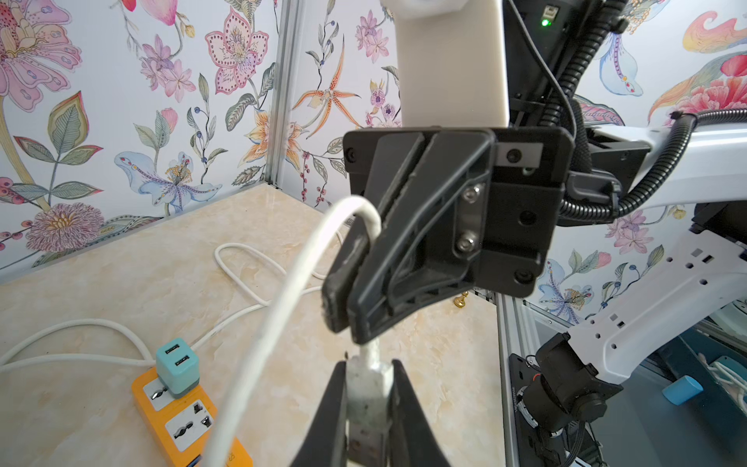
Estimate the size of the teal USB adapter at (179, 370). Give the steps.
Actual size ≈ 5.6 cm
Edge pixels: (160, 347), (194, 387)
Size in the image = √((194 − 160)² + (387 − 347)²) = 52 px
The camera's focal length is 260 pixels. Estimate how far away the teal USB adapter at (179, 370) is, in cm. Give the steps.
Distance from the camera = focal length × actual size / size in the image = 260 × 5.6 / 52 = 28.0 cm
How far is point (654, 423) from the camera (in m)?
0.51
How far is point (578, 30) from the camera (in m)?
0.14
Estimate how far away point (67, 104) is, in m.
0.36
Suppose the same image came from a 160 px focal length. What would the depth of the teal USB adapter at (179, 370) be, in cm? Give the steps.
Distance from the camera = focal length × actual size / size in the image = 160 × 5.6 / 52 = 17.2 cm
